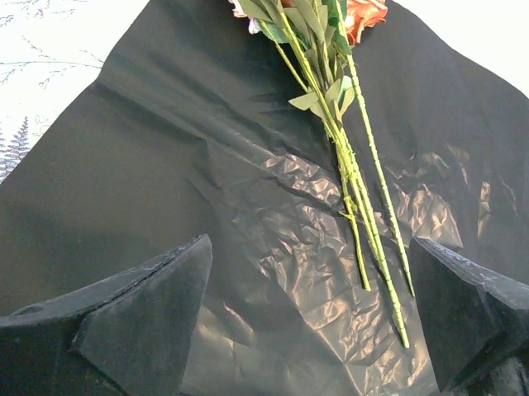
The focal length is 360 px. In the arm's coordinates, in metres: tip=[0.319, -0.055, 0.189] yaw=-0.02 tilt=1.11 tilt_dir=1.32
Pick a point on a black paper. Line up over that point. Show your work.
Black paper: pixel (180, 156)
Spot straight below the gripper: (226, 257)
Offset right in the image ≈ -0.044 m
Offset up in the image ≈ 0.084 m
Image right, in the arm's axes = (cos(yaw), sin(yaw)) = (cos(-0.02), sin(-0.02)) = (1.000, -0.020)
Image up, in the arm's axes = (-sin(yaw), cos(yaw)) = (0.020, 1.000)
Move = offset right * image right + offset up * image up = -0.044 * (1.000, -0.020) + 0.084 * (0.020, 1.000) = (-0.042, 0.085) m
Goal = tip + move = (0.319, -0.055) + (-0.042, 0.085) = (0.277, 0.030) m
Length of the move = sqrt((-0.042)^2 + 0.085^2) = 0.095 m
Lined up already (within 0.02 m)? 0.095 >= 0.02, so no
